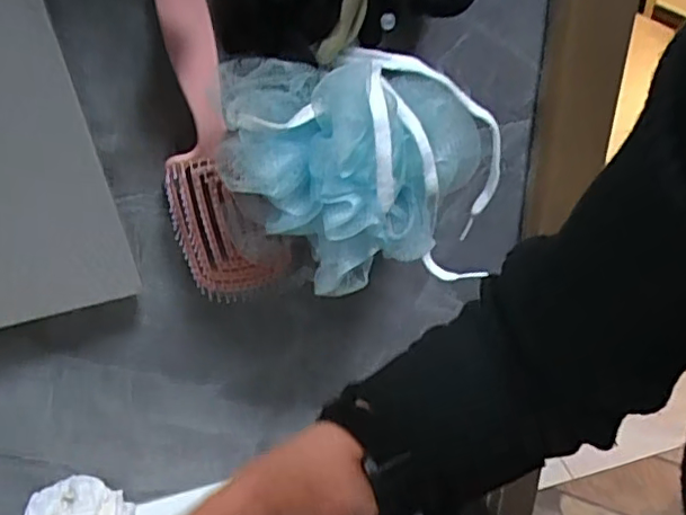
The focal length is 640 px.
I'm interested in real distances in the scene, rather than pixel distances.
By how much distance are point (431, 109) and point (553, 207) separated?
226mm

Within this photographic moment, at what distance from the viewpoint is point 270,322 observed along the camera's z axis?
53.2 centimetres

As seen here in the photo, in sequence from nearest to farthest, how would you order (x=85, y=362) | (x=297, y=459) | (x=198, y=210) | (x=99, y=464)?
(x=297, y=459), (x=198, y=210), (x=85, y=362), (x=99, y=464)

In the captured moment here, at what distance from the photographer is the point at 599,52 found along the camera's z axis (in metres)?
0.47

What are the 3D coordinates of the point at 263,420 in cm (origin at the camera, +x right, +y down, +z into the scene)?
(-7.6, 15.4, 60.3)

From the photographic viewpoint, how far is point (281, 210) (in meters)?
0.37

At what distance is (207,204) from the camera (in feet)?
1.40

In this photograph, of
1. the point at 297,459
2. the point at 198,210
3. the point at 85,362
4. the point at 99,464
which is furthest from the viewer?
the point at 99,464

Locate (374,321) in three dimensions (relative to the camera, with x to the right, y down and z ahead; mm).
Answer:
(28, 57, 571)

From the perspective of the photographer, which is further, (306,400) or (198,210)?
(306,400)

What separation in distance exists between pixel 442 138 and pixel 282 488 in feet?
0.67

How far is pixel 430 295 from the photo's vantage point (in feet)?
1.86

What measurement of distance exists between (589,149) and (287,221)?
276mm

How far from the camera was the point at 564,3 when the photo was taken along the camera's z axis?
0.43m

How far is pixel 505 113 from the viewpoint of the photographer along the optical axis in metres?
0.48

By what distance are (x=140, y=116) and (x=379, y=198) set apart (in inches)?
6.50

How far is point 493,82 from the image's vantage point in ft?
1.52

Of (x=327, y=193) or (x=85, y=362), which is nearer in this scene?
(x=327, y=193)

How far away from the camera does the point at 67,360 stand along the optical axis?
503mm

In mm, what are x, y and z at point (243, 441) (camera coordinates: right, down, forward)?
(-95, 177, 613)

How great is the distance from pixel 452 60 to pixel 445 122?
0.11 metres

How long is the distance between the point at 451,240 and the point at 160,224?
0.23 m

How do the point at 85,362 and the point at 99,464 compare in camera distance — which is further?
the point at 99,464
